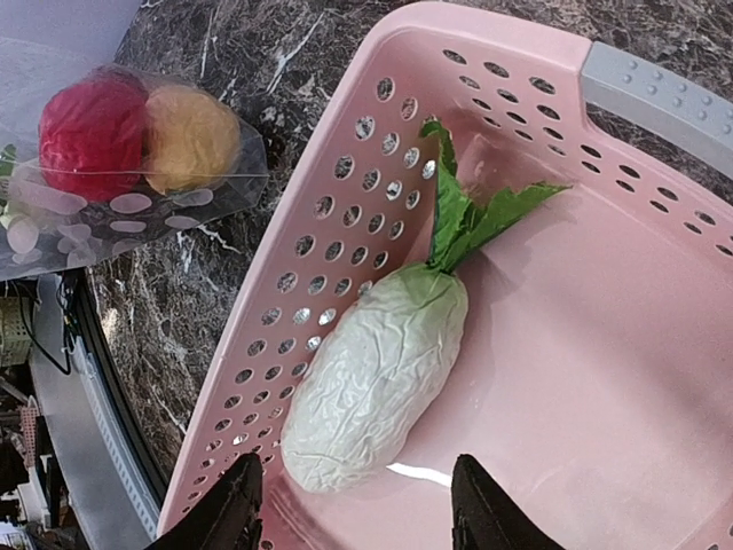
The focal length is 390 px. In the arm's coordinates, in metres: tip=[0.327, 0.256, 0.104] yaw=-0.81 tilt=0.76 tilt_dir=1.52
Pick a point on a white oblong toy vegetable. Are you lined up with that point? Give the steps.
White oblong toy vegetable: pixel (383, 366)
Going straight down, the gripper lands at: (463, 403)
Gap right in the picture ≈ -0.017 m
Gap up in the picture ≈ 0.023 m
Picture right, in the arm's axes = (cos(yaw), sin(yaw)) = (cos(-0.81), sin(-0.81)) = (0.689, -0.724)
Picture up, in the arm's axes = (-sin(yaw), cos(yaw)) = (0.724, 0.689)
Move = gap right · picture right + gap up · picture up = -0.017 · (0.689, -0.724) + 0.023 · (0.724, 0.689) = (0.005, 0.028) m
Target = tip + move = (0.327, 0.256) + (0.005, 0.028) = (0.332, 0.284) m
Length of the move = √(0.005² + 0.028²) = 0.028 m
Lined up (within 0.02 m)? 0.028 ≥ 0.02, so no
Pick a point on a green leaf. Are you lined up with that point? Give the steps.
Green leaf: pixel (464, 226)
Going straight down, the gripper lands at: (463, 403)
Gap right in the picture ≈ 0.011 m
Gap up in the picture ≈ 0.074 m
Picture right, in the arm's axes = (cos(yaw), sin(yaw)) = (cos(-0.81), sin(-0.81)) = (0.689, -0.724)
Picture up, in the arm's axes = (-sin(yaw), cos(yaw)) = (0.724, 0.689)
Move = gap right · picture right + gap up · picture up = 0.011 · (0.689, -0.724) + 0.074 · (0.724, 0.689) = (0.061, 0.043) m
Target = tip + move = (0.327, 0.256) + (0.061, 0.043) = (0.388, 0.299) m
Length of the move = √(0.061² + 0.043²) = 0.075 m
Lined up (within 0.02 m)? 0.075 ≥ 0.02, so no
